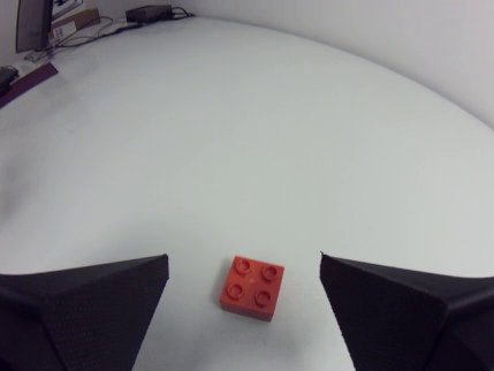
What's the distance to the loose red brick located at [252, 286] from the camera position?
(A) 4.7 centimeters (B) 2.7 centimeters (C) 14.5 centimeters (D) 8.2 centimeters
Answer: (C) 14.5 centimeters
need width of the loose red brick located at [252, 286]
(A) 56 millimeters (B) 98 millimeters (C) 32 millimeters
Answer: (C) 32 millimeters
